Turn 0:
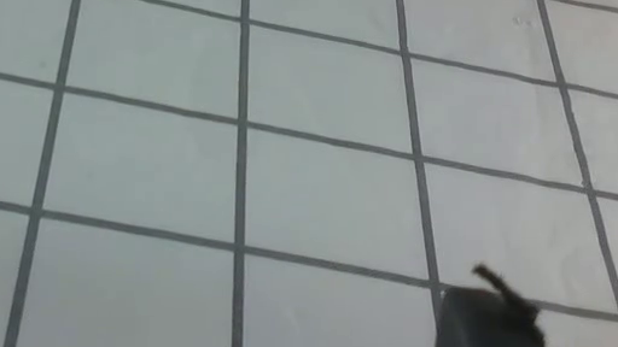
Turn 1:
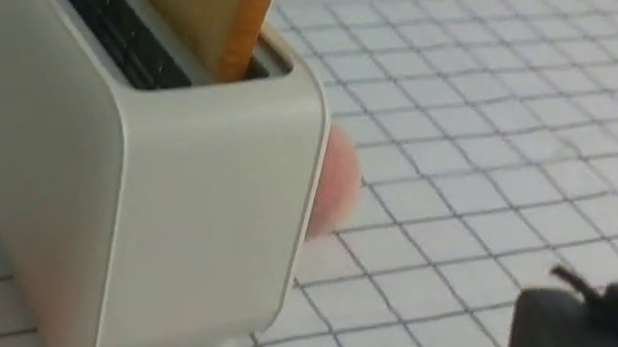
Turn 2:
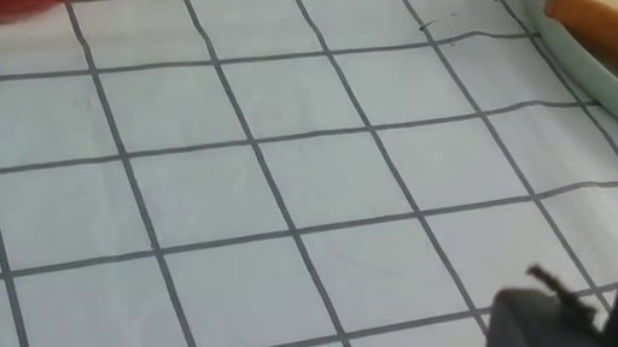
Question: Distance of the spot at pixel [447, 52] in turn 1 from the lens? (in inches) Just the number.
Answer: 36.8

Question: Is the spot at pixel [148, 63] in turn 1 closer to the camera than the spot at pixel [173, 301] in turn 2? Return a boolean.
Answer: false

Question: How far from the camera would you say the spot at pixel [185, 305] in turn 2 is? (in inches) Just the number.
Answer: 13.0

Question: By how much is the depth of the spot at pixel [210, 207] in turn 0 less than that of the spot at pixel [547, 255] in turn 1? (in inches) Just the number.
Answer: 18.9

